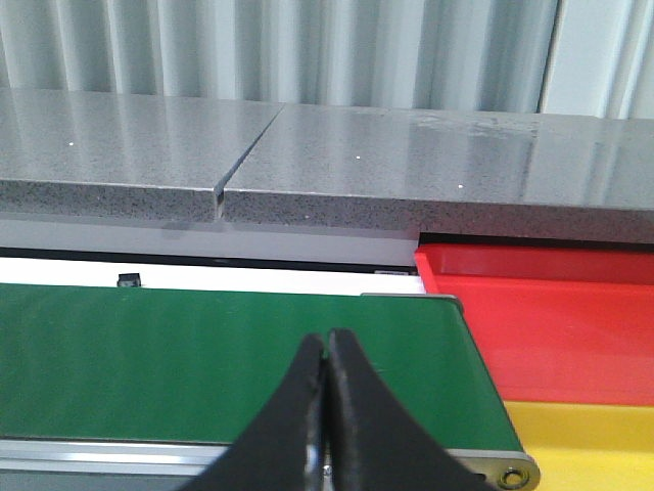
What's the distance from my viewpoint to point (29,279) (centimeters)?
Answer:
52.6 cm from the camera.
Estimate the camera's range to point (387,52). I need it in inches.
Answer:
It's 39.4 in away.
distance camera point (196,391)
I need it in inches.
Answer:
Point (196,391) sits about 11.2 in away.
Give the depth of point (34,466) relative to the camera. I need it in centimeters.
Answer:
That's 25.3 cm.
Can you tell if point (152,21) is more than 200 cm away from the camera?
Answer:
No
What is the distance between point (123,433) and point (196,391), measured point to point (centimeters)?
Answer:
Approximately 4.3 cm.
